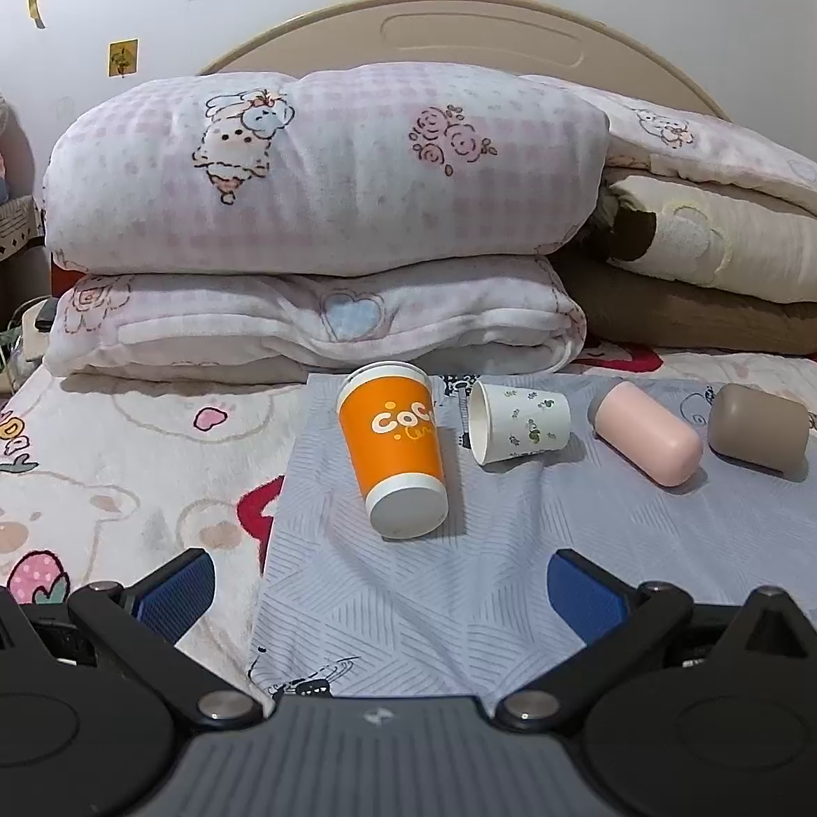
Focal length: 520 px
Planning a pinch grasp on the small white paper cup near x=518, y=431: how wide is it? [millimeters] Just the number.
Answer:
60
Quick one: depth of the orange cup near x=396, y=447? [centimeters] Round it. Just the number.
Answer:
38
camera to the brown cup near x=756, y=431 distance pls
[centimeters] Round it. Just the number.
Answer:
42
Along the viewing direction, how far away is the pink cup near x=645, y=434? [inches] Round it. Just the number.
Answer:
17
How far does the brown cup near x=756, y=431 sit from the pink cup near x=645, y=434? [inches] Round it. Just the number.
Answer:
5
